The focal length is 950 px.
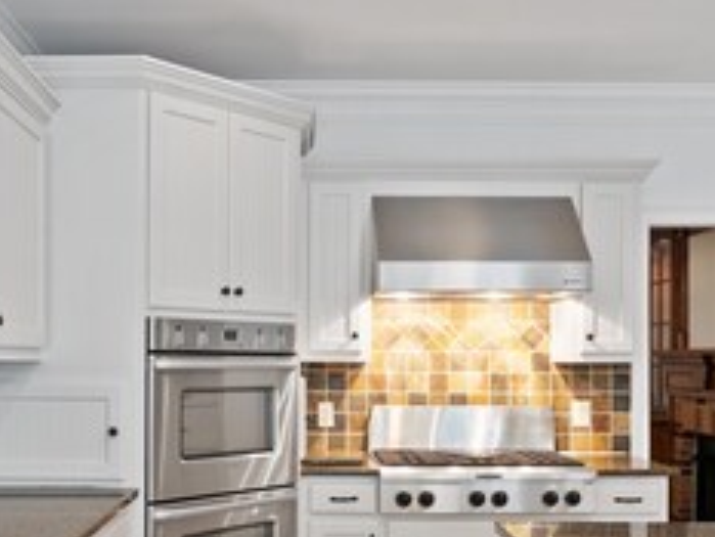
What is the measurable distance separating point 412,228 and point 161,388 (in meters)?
1.43

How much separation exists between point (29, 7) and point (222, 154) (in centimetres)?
88

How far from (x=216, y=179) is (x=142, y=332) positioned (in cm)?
67

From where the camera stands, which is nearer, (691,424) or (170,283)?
(170,283)

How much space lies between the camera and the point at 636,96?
185 inches

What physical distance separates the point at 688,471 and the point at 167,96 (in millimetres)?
5393

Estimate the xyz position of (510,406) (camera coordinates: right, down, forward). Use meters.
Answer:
(0.73, 0.68, 4.61)

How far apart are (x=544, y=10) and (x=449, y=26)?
0.37 m

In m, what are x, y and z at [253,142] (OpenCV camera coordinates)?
(-0.42, -0.48, 3.85)

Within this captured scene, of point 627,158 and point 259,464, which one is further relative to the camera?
point 627,158

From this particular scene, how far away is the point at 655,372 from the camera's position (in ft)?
25.1

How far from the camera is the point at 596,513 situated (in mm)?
4064

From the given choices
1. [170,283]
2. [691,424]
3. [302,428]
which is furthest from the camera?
[691,424]

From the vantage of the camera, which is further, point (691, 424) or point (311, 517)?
point (691, 424)

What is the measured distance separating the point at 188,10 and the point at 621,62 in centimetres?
191

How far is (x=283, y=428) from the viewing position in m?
3.85

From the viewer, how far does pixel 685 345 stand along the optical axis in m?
7.36

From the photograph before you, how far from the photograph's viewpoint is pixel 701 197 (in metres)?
4.68

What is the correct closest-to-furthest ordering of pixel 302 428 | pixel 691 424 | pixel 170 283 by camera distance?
1. pixel 170 283
2. pixel 302 428
3. pixel 691 424

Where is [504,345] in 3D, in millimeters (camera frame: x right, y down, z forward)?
(706, 389, 4663)

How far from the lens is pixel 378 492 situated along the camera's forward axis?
3.97 metres

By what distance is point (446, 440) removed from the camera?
455 cm

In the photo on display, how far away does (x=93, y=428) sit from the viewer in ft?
11.1
